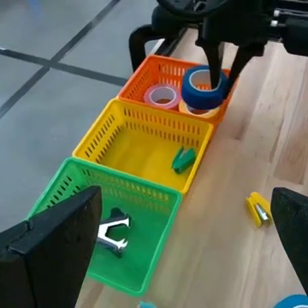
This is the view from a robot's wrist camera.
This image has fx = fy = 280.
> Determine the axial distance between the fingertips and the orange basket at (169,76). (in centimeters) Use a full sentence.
The axial distance from the jaws to the orange basket at (169,76) is 38.2 centimeters.
